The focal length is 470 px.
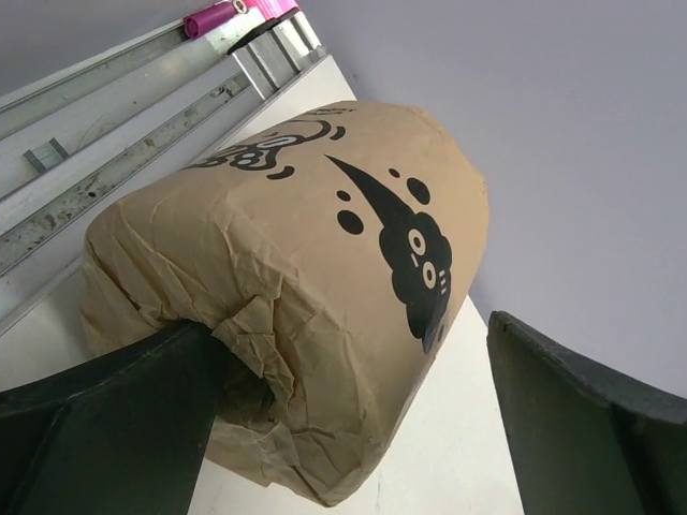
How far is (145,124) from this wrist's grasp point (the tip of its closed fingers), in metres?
0.133

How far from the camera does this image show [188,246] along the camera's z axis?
0.111 meters

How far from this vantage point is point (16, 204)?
0.165 m

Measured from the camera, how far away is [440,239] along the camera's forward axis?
5.55 inches

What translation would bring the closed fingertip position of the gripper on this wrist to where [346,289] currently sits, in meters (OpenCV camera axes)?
(-0.004, -0.011, -0.039)

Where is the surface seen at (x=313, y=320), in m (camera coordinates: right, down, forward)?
(-0.006, 0.014, 0.105)

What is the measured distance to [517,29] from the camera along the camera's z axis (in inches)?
10.24

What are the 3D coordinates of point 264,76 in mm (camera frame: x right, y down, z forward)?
(-45, -105, 274)

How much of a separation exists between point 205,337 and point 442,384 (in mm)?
252

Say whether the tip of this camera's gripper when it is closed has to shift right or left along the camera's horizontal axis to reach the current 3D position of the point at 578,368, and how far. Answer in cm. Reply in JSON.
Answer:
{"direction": "right", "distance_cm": 4.3}

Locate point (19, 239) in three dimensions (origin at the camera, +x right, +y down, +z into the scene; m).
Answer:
(-0.109, -0.006, 0.164)

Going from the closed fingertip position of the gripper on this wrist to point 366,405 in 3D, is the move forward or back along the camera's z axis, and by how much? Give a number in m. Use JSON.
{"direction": "back", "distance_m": 0.040}

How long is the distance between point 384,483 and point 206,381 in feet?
0.593

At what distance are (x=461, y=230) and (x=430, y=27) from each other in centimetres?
18.1

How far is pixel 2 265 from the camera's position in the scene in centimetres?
15.7

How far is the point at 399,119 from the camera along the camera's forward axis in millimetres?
170

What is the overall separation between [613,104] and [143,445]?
0.293 metres

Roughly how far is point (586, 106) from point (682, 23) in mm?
60

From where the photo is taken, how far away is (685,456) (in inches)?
1.98

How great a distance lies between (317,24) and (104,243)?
23.7 centimetres

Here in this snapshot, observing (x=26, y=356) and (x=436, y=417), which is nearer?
(x=26, y=356)

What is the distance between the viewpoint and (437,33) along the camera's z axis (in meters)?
0.279

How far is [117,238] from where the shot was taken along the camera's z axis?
12.0cm

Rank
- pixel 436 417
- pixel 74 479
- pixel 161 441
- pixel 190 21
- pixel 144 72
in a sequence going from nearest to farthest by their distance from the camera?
pixel 74 479 → pixel 161 441 → pixel 144 72 → pixel 190 21 → pixel 436 417

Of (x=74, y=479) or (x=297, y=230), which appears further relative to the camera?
(x=297, y=230)

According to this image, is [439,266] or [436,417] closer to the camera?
[439,266]

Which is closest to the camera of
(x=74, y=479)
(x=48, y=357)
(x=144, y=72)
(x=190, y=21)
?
(x=74, y=479)
